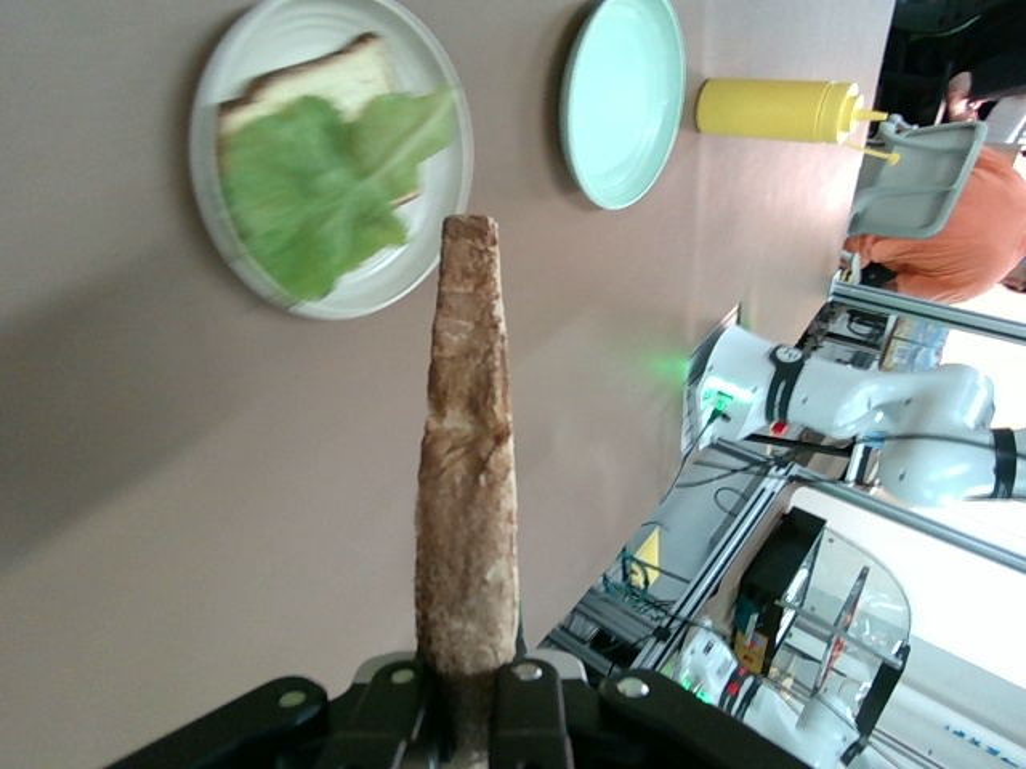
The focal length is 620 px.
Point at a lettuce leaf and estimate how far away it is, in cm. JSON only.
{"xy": [311, 180], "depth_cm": 37.9}
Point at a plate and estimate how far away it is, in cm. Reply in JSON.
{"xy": [282, 32], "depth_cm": 35.2}
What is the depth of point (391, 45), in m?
0.402
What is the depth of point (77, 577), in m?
0.371
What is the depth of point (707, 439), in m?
1.084
